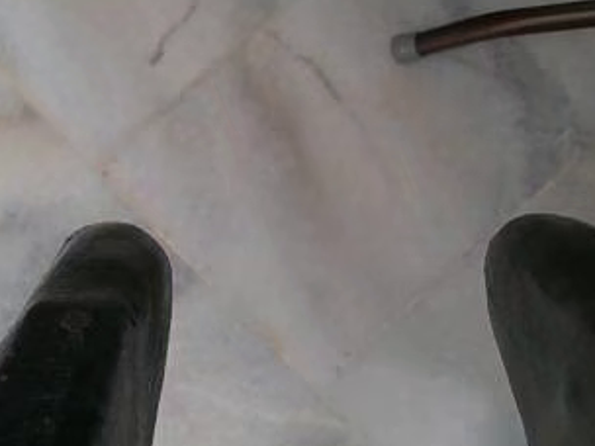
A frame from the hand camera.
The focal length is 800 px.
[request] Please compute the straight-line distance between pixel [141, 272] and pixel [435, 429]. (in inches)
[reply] Estimated: 23.5 in.
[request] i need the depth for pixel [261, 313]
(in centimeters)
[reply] I'd say 66.8 cm.
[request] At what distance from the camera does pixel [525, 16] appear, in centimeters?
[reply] It's about 62.9 cm away.
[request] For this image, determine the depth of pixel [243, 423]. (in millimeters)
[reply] Around 650 mm.
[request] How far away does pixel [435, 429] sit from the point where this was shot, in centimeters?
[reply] 64.9 cm, roughly.
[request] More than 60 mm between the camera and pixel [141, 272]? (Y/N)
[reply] Y.
